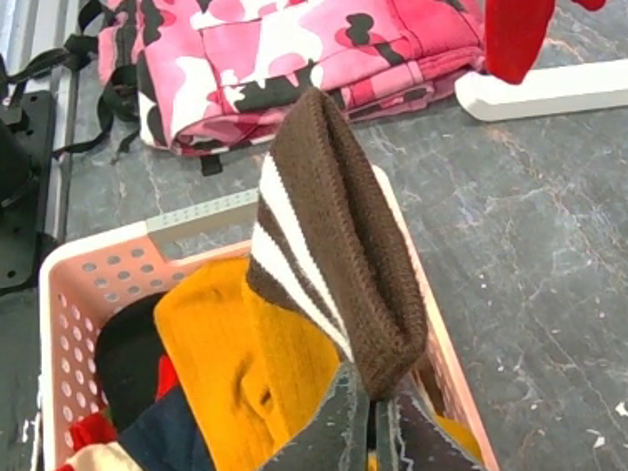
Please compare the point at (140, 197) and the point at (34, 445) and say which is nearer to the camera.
The point at (34, 445)
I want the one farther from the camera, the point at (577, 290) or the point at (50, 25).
The point at (50, 25)
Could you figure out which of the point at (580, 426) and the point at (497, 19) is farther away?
The point at (580, 426)
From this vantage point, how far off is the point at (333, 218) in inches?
~5.2 inches
